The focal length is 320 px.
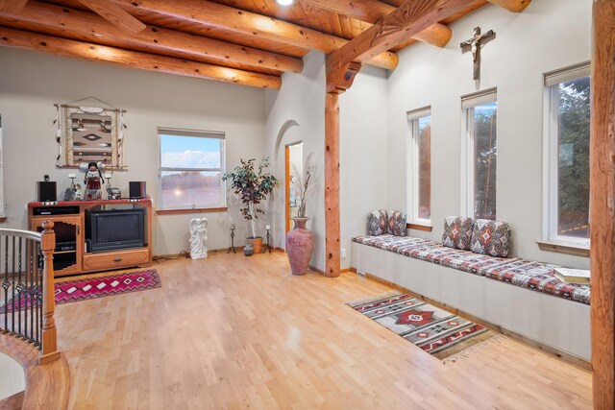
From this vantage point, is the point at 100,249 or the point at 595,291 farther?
the point at 100,249

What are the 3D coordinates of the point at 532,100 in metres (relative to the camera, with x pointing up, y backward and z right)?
(1.00, -3.05, 2.15)

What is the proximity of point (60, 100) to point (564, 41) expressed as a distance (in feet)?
20.2

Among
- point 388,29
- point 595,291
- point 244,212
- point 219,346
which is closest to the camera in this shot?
point 595,291

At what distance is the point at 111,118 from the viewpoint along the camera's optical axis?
4.97 metres

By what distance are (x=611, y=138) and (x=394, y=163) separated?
312cm

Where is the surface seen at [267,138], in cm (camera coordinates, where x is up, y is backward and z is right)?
(127, -612, -76)

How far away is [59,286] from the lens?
3906 millimetres

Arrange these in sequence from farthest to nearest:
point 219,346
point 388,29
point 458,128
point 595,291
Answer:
point 458,128
point 388,29
point 219,346
point 595,291

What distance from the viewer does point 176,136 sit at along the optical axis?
5438mm

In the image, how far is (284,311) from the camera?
3125 millimetres

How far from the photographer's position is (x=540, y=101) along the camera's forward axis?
9.84 ft

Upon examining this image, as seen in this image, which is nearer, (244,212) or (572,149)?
(572,149)

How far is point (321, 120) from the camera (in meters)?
4.39

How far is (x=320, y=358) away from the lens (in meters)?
2.29

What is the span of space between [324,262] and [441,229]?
1555 millimetres

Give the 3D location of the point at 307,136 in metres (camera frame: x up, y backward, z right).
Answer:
(1.02, -4.77, -0.01)

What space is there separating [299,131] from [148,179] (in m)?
2.59

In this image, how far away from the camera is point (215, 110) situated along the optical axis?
18.8 ft

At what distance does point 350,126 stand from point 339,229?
1428 mm

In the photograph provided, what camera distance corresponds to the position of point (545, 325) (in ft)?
7.63

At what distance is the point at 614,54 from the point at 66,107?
5974 millimetres
